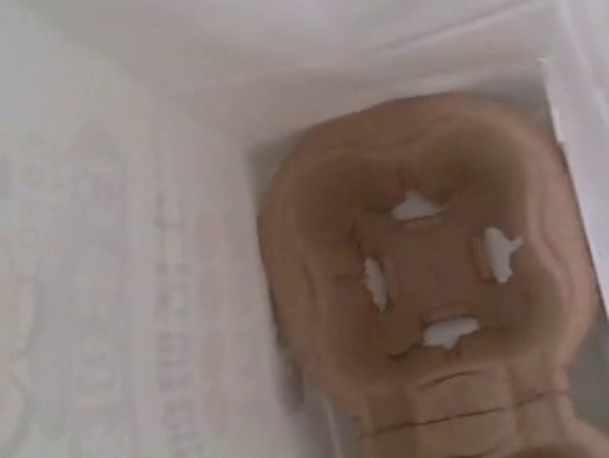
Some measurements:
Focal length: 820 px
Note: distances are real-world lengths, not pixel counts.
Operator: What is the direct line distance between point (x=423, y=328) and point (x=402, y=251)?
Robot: I get 29 millimeters.
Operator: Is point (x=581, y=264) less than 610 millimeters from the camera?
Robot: Yes.
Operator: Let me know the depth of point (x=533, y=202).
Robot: The camera is 266 millimeters from point (x=533, y=202).
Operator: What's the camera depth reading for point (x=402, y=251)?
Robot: Looks like 295 millimeters.
